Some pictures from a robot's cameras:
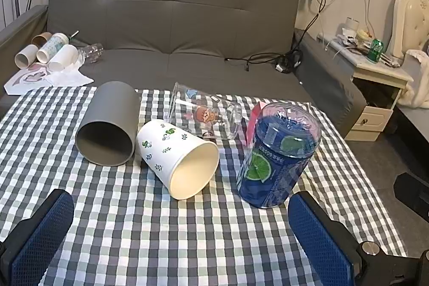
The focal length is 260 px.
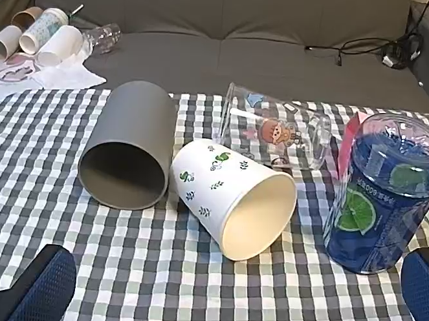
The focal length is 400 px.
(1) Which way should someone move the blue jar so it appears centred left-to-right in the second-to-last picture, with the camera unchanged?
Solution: left
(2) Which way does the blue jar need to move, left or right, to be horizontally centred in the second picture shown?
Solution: left
